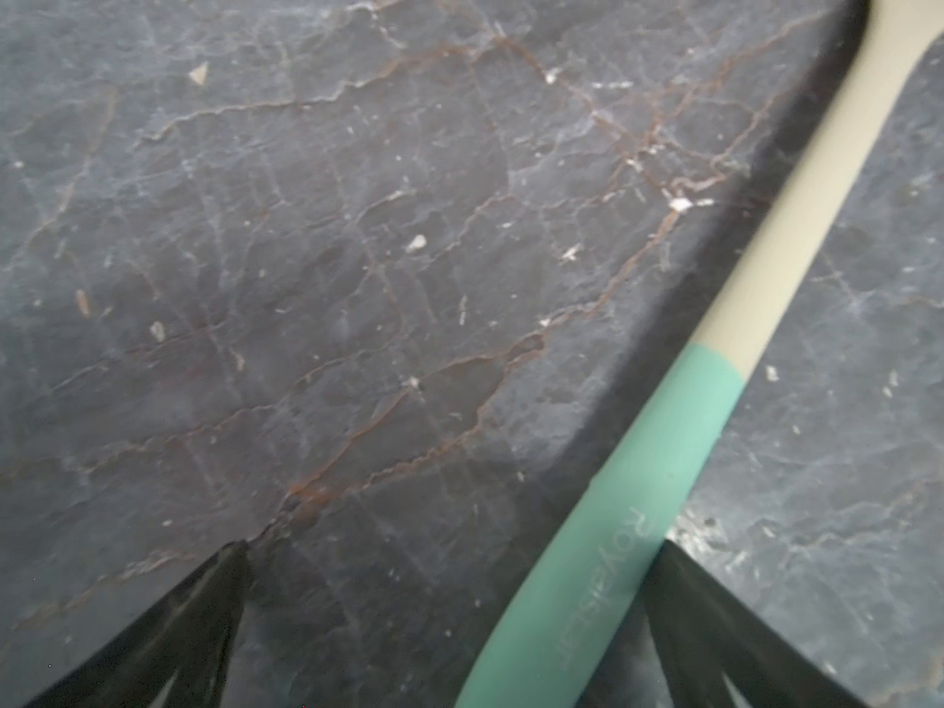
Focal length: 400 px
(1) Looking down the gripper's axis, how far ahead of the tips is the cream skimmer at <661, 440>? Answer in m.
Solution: Looks like 0.009 m.
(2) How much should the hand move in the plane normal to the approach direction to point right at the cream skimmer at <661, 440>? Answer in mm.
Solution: Aligning the claw with the cream skimmer at <661, 440> in the gripper frame takes 50 mm to the right and 29 mm up.
